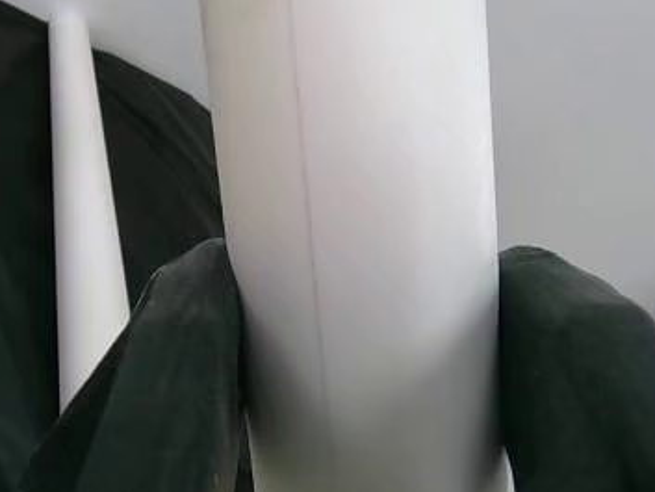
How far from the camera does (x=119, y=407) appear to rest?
0.06 metres

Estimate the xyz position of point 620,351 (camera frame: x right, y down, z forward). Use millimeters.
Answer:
(26, 9, 67)

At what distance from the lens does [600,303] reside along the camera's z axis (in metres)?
0.07

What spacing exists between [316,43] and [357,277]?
0.02m

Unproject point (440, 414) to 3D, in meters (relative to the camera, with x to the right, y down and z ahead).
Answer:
(0.012, 0.018, 0.080)

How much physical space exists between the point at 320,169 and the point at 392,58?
0.01 m

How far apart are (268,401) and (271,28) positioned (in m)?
0.04

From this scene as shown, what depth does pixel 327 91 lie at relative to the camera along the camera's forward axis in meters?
0.07

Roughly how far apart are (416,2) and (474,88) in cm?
1.1

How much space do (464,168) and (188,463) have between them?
1.57 inches

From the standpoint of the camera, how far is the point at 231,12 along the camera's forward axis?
0.255 feet

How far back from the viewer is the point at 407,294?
77mm

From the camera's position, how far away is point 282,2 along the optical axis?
0.242ft

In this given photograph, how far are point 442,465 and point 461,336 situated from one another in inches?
0.57

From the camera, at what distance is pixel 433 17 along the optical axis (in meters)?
0.07

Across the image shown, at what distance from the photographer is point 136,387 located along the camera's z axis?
65 mm

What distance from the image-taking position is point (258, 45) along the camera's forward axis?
76mm

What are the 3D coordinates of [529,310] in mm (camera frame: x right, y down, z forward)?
(21, 7, 78)
